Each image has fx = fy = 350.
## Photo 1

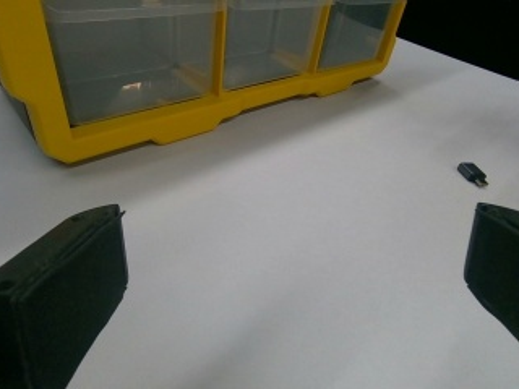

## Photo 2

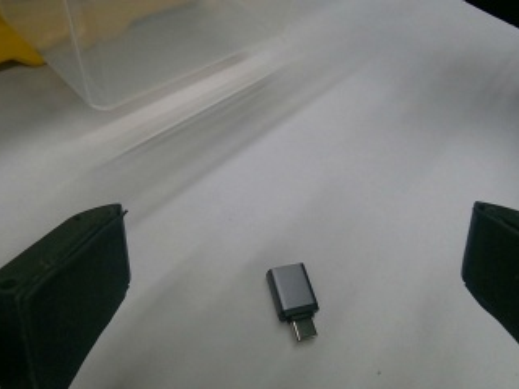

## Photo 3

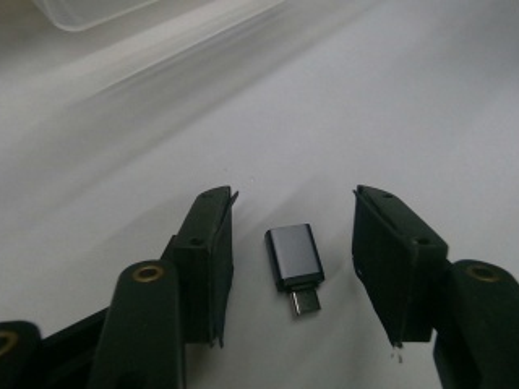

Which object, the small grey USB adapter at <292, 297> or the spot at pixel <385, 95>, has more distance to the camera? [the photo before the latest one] The spot at pixel <385, 95>
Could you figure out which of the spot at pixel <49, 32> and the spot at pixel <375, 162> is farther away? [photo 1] The spot at pixel <375, 162>
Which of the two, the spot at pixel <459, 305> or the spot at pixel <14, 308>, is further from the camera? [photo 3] The spot at pixel <14, 308>
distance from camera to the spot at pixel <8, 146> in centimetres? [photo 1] 24.5cm
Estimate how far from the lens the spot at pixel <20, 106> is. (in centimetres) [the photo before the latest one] 15.9cm
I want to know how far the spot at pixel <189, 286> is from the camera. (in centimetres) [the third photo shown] 7.1cm
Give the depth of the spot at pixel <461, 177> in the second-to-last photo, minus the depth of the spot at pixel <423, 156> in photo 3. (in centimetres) 4.7cm
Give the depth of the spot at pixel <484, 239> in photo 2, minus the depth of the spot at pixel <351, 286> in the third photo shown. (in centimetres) -2.7cm
